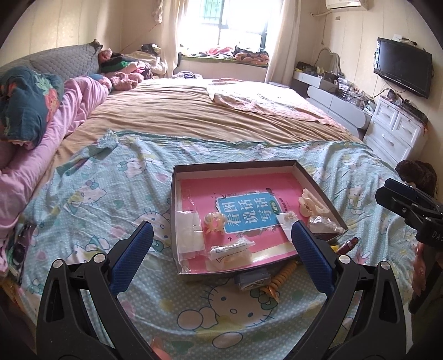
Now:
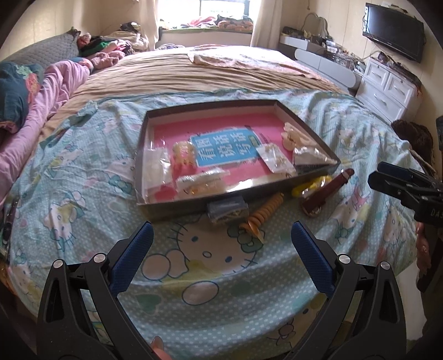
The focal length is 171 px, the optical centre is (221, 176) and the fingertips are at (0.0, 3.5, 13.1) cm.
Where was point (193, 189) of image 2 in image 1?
[224, 259]
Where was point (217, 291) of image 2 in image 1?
[241, 339]
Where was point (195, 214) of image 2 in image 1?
[224, 278]
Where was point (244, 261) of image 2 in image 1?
[263, 316]
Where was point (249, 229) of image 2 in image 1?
[269, 292]
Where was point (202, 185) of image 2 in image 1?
[232, 255]
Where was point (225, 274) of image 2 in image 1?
[247, 326]
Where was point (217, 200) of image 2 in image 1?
[245, 272]
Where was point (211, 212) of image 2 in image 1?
[241, 282]
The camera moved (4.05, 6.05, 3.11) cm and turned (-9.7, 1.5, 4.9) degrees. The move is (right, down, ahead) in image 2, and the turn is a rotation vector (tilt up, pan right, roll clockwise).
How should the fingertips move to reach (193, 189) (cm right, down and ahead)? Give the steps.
Match in image 1: (224, 259)
Lens distortion: too large to triangulate
Depth: about 20.4 cm
Right of the camera = (x - centre x) * depth / focal length = (193 - 221) * 20.4 / 171 = -3.3 cm
Down from the camera = (y - centre y) * depth / focal length = (189 - 176) * 20.4 / 171 = 1.6 cm
From the fingertips = (right, down, depth) - fingertips = (-3.3, 1.6, 20.4) - (0.0, 3.5, 13.1) = (-3.3, -1.9, 7.3) cm
Is that point where the fingertips would close? no
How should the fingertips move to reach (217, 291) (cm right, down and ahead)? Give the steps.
Match in image 1: (241, 339)
Lens distortion: too large to triangulate
Depth: about 13.9 cm
Right of the camera: about -0.3 cm
Down from the camera: about 11.1 cm
From the fingertips = (right, down, depth) - fingertips = (-0.3, 11.1, 13.9) - (0.0, 3.5, 13.1) = (-0.3, 7.6, 0.8) cm
Is that point where the fingertips would close? no
